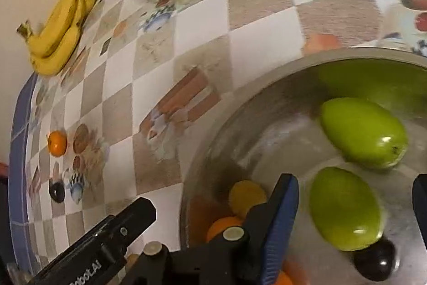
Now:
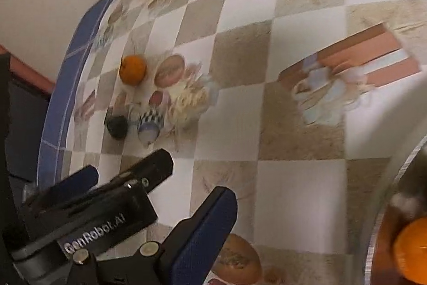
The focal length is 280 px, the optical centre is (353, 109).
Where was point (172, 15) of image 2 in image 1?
[76, 90]
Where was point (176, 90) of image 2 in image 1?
[87, 153]
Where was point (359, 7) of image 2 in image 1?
[182, 57]
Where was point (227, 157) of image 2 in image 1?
[121, 197]
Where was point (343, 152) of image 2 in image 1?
[180, 177]
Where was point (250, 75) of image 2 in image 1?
[124, 131]
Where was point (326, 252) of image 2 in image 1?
hidden
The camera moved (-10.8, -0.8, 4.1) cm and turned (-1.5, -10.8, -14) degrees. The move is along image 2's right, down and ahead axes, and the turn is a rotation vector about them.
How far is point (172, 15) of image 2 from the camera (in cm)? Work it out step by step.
Match in image 1: (76, 90)
Lens distortion: too large to triangulate
Estimated depth ≈ 28.5 cm
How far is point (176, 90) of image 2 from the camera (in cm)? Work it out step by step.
Match in image 1: (87, 153)
Lens distortion: too large to triangulate
Estimated depth ≈ 24.0 cm
